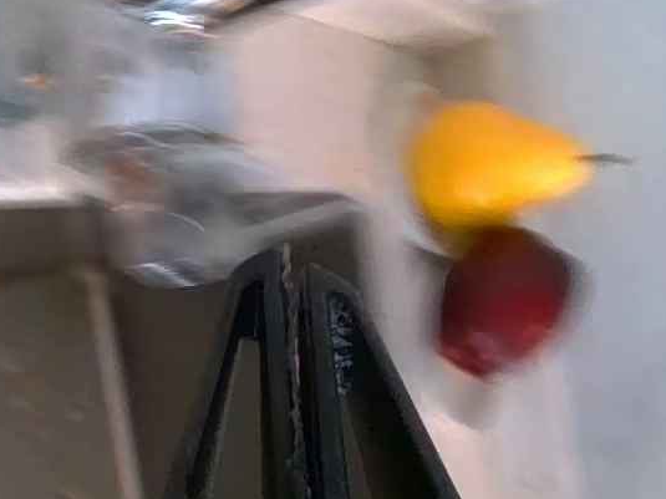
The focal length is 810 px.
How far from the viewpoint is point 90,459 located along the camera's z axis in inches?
19.92

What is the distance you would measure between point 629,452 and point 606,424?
2.0cm

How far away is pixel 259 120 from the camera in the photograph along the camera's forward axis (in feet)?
1.228

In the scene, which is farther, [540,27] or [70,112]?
[540,27]

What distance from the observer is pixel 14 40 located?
0.234 meters

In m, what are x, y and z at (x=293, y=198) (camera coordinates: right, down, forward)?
(-0.020, -0.024, 0.397)

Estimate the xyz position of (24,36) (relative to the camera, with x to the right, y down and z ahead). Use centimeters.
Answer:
(-9.1, -6.3, 23.2)

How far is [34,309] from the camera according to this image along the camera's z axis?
0.488 metres

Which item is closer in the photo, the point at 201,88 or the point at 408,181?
the point at 201,88

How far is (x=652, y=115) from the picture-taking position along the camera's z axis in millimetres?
511

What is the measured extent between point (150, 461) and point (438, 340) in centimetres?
22.0

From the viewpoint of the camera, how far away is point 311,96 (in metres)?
0.419

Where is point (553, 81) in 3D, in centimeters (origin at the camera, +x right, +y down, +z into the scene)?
(13.3, -10.2, 53.6)

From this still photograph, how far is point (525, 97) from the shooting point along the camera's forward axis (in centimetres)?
54.4

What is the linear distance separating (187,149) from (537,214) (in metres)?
0.370

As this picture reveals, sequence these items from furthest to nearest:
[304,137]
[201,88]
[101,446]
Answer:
[101,446], [304,137], [201,88]

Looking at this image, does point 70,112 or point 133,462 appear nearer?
point 70,112

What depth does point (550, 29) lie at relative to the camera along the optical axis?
1.752 ft

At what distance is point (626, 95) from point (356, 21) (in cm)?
17.5

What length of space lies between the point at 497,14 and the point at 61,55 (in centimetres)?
35.9

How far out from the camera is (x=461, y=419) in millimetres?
487

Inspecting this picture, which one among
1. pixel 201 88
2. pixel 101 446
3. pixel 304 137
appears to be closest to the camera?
pixel 201 88

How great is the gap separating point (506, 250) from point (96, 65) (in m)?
0.300
